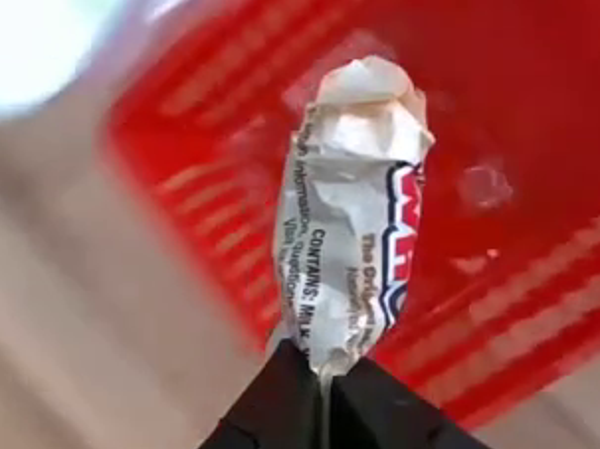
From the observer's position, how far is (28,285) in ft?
0.735

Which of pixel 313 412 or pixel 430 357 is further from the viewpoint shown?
pixel 430 357

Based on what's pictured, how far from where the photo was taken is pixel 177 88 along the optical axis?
6.30 inches

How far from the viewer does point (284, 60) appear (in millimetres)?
183

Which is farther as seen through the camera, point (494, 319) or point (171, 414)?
point (171, 414)

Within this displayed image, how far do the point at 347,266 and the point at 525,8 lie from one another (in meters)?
0.129

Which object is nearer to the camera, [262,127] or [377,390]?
[377,390]

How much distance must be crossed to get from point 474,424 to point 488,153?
0.267ft

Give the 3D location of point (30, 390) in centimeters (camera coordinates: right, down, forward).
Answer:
(-10.0, 6.2, 23.0)

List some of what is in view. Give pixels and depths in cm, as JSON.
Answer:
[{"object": "white wrapped candy", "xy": [353, 198], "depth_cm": 8.9}]

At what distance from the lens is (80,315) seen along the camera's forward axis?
0.223 meters

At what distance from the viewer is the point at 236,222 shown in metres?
0.180

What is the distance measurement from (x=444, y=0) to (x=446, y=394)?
0.359 feet

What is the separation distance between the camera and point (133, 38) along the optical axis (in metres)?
0.206

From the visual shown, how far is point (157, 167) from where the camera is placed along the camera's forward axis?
16.2 centimetres

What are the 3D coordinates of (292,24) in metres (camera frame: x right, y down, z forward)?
(-0.002, -0.053, 0.175)

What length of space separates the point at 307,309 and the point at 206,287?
13.0 cm

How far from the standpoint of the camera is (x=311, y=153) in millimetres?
88
